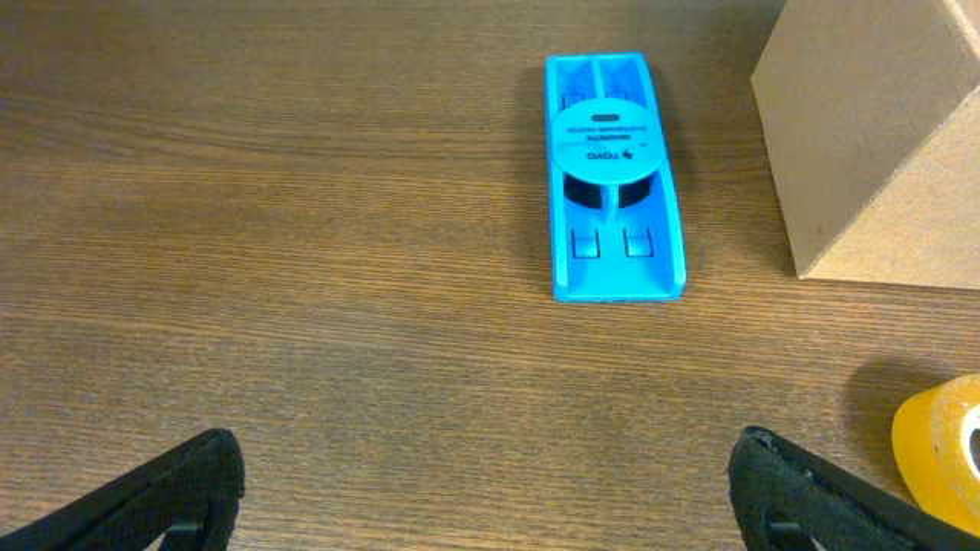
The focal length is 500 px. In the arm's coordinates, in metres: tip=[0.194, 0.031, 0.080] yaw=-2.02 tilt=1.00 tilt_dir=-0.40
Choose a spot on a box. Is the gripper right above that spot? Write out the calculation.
Box: at (865, 78)
Where the gripper would land: (506, 507)
Gap right in the image: about 0.129 m
Gap up in the image: about 0.129 m
Image right, in the arm's axes = (cos(yaw), sin(yaw)) = (cos(-2.02), sin(-2.02)) = (-0.434, -0.901)
Image up, in the arm's axes = (-sin(yaw), cos(yaw)) = (0.901, -0.434)
Move = gap right * image right + gap up * image up = 0.129 * (-0.434, -0.901) + 0.129 * (0.901, -0.434) = (0.060, -0.172) m
Target = tip + move = (0.194, 0.031) + (0.060, -0.172) = (0.254, -0.141) m
Distance to move = sqrt(0.060^2 + (-0.172)^2) = 0.182 m
Lined up (within 0.02 m)? 0.182 >= 0.02, so no
